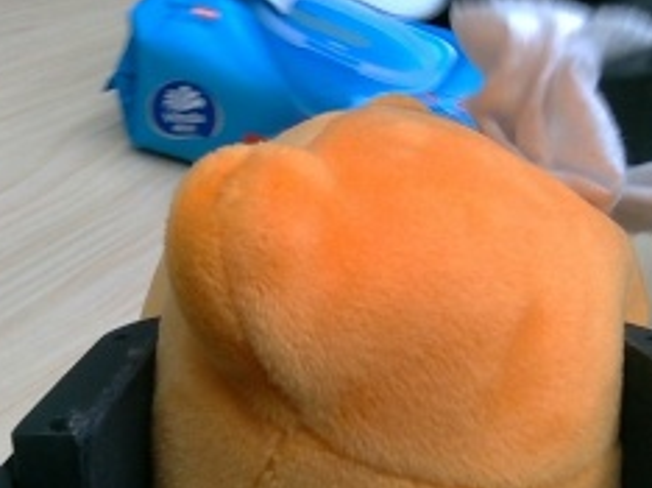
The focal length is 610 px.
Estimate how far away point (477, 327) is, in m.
0.07
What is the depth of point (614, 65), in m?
0.10
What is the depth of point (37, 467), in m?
0.07
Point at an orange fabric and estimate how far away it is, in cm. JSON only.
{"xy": [391, 372], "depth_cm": 6.5}
